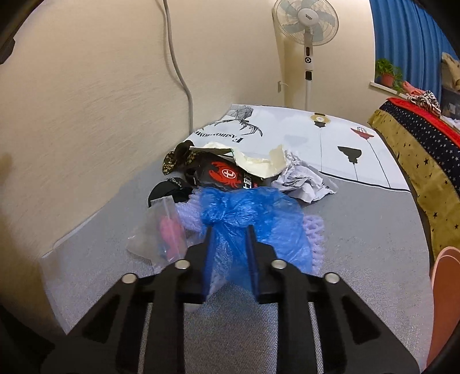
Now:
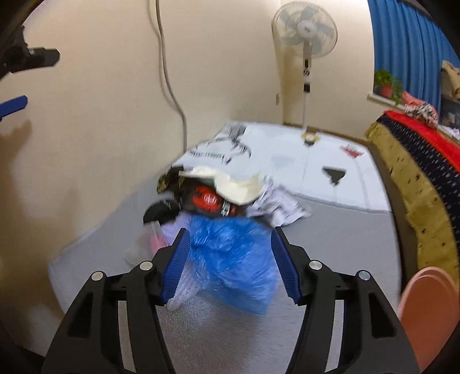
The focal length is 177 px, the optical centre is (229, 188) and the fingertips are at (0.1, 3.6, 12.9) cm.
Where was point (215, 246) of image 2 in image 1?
[236, 222]
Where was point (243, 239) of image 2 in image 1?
[266, 214]
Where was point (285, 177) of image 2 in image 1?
[302, 155]
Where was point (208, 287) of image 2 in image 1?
[231, 275]
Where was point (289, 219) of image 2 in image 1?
[318, 194]
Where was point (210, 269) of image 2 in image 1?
[232, 251]
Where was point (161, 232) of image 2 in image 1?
[175, 212]
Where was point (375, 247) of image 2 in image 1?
[402, 223]
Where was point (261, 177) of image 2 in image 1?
[283, 151]
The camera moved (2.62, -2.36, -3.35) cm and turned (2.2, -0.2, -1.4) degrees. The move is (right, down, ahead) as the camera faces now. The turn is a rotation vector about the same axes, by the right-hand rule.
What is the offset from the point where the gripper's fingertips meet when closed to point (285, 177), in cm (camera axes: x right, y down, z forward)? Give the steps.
Same point in image 1: (302, 155)
Lens distortion: too large to triangulate
Estimated depth ≈ 32.9 cm
Right of the camera ≈ 10.6 cm
Down from the camera ≈ -2.2 cm
From the fingertips = (right, down, depth) − fingertips = (10.6, -2.2, 32.9) − (0.1, 3.6, 12.9) = (10.5, -5.8, 20.0) cm
Is that point where the fingertips would close? no
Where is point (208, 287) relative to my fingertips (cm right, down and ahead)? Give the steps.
Same point in image 1: (231, 275)
Lens distortion: too large to triangulate
Estimated depth ≈ 16.2 cm
Right of the camera ≈ -2.2 cm
Down from the camera ≈ 10.2 cm
From the fingertips = (right, down, depth) − fingertips = (-2.2, 10.2, 16.2) − (0.1, 3.6, 12.9) = (-2.3, 6.6, 3.3) cm
Is that point where the fingertips would close? no
